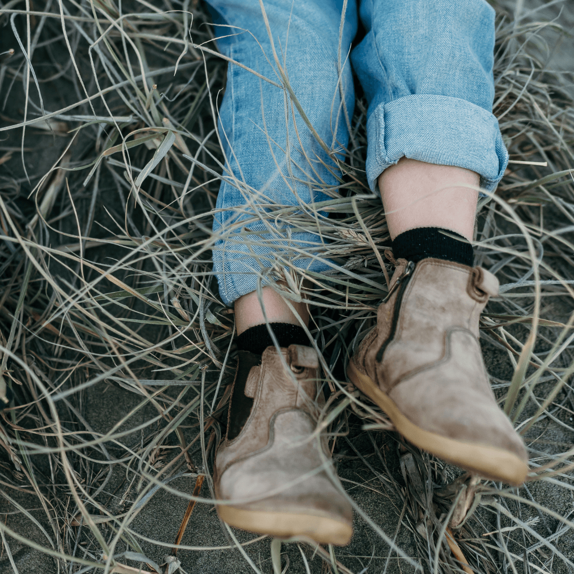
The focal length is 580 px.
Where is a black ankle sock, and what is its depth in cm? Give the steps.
Location: (432, 246)
Opposite edges: (392, 242), (471, 249)
Span in the image = sqrt((471 - 392)**2 + (249 - 242)**2) = 79 px
Actual span ~ 6.8 cm
Distance = focal length * actual span / span in the image = 580 * 6.8 / 79 = 49.9 cm
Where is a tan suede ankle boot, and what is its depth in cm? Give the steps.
Location: (438, 369)
Opposite edges: (401, 260), (483, 476)
Span in the image = sqrt((483 - 401)**2 + (476 - 260)**2) = 231 px
Actual span ~ 18.2 cm
Distance = focal length * actual span / span in the image = 580 * 18.2 / 231 = 45.7 cm
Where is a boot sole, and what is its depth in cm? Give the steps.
Location: (445, 445)
Opposite edges: (347, 373), (520, 483)
Span in the image = sqrt((520 - 347)**2 + (483 - 373)**2) = 205 px
Actual span ~ 14.6 cm
Distance = focal length * actual span / span in the image = 580 * 14.6 / 205 = 41.3 cm
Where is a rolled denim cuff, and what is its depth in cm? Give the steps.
Location: (436, 137)
Opposite edges: (367, 128), (504, 144)
Span in the image = sqrt((504 - 367)**2 + (144 - 128)**2) = 138 px
Actual span ~ 12.0 cm
Distance = focal length * actual span / span in the image = 580 * 12.0 / 138 = 50.4 cm
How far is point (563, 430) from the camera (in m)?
0.61
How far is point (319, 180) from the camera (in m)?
0.58
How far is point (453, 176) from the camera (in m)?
0.51
